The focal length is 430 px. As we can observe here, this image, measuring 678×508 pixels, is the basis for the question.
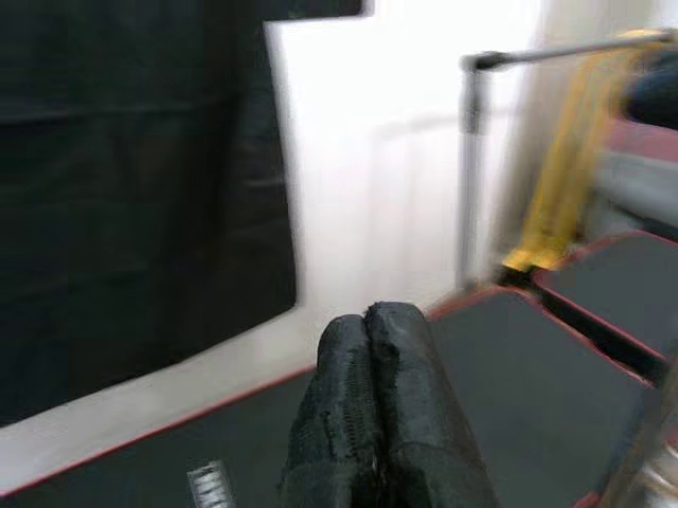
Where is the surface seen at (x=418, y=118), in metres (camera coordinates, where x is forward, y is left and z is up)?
(0.789, -0.141, 0.250)

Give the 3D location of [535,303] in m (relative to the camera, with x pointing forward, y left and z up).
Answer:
(0.666, -0.301, -0.078)

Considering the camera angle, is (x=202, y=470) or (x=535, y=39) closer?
(x=202, y=470)

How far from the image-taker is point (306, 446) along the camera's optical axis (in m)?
0.064

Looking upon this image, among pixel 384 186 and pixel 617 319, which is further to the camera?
pixel 384 186

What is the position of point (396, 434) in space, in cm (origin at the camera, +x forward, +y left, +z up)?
(6.2, -0.8, -2.6)

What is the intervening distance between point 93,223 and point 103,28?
0.646 ft

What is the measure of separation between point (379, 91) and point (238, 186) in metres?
0.310

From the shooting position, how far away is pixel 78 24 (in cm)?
38.5

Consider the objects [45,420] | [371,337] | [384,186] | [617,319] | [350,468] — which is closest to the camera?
[350,468]

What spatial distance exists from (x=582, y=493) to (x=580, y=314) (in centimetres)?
33.0

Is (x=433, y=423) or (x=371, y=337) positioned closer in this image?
(x=433, y=423)

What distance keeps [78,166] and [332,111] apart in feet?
1.182

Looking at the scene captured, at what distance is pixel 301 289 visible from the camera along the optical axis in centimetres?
73.2

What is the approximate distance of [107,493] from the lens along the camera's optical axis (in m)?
0.413

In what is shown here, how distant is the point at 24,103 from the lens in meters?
0.386

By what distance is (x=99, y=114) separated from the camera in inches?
16.71

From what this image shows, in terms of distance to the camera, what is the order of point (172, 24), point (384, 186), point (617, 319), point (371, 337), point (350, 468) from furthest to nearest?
point (384, 186) > point (617, 319) > point (172, 24) > point (371, 337) > point (350, 468)

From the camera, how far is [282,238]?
2.084 feet

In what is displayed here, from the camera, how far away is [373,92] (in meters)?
0.700

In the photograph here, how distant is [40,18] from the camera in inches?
14.44

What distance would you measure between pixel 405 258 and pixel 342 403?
86.4cm

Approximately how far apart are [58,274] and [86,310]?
5.7 centimetres
